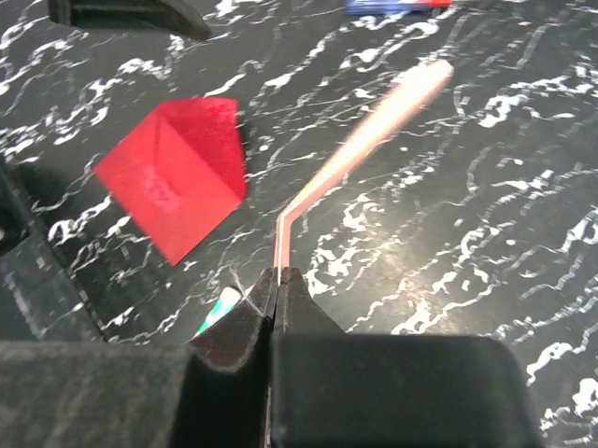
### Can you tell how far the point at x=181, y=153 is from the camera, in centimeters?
~49.3 centimeters.

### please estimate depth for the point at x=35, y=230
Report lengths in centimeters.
~50.7 centimeters.

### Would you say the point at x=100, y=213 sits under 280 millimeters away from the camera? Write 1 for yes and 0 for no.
0

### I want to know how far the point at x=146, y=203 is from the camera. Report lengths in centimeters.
~49.1 centimeters.

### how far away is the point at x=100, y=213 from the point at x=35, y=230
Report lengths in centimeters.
~9.0 centimeters.

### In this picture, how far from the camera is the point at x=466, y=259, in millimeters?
~442 millimeters.

